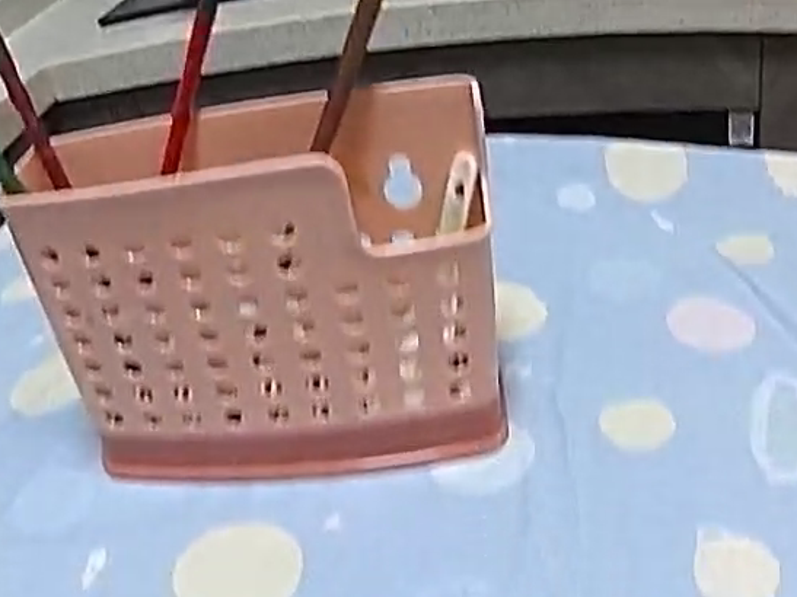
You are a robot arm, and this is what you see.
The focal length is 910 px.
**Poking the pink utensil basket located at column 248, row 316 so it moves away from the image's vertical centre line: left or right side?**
Right

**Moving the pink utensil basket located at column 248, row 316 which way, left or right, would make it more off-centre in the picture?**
Left

